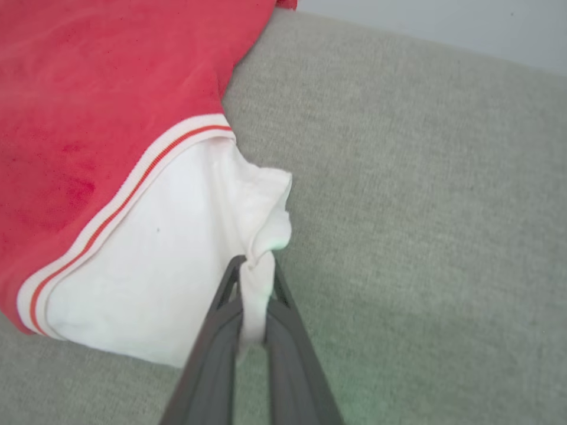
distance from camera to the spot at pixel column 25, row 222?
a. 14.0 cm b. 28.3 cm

a

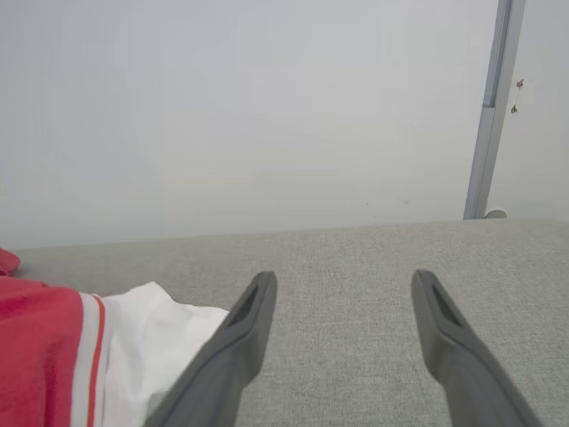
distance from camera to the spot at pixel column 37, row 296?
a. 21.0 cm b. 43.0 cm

a

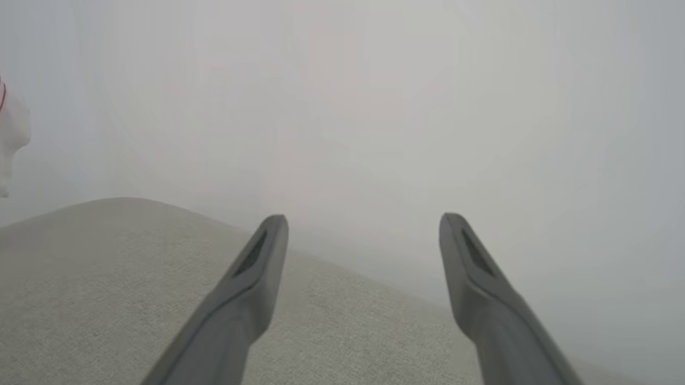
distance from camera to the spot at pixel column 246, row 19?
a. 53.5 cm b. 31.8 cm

a

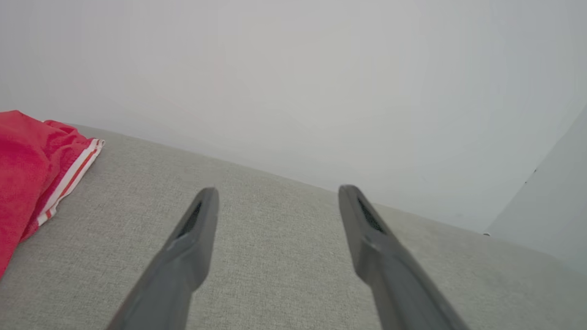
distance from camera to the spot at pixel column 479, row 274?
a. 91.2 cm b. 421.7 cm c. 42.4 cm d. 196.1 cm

c

